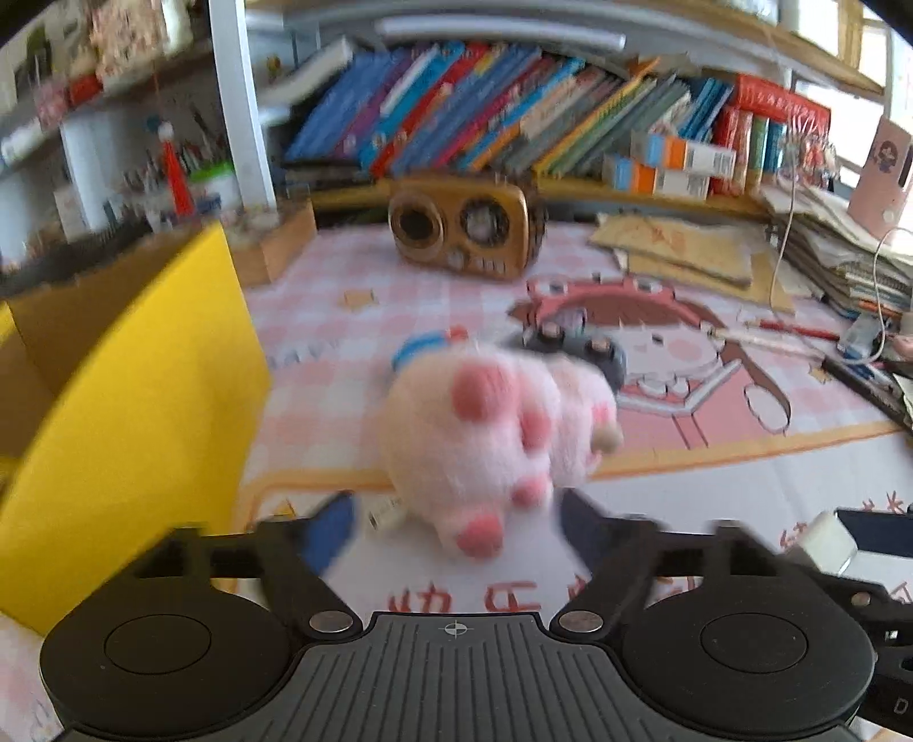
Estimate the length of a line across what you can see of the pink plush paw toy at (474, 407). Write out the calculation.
True size ≈ 7.5 cm
Endpoints: (426, 350), (551, 497)
Size in the image = √((551 − 426)² + (497 − 350)²) = 193 px
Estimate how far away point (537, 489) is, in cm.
15.7
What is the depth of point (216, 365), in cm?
19.6
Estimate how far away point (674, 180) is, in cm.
45.8
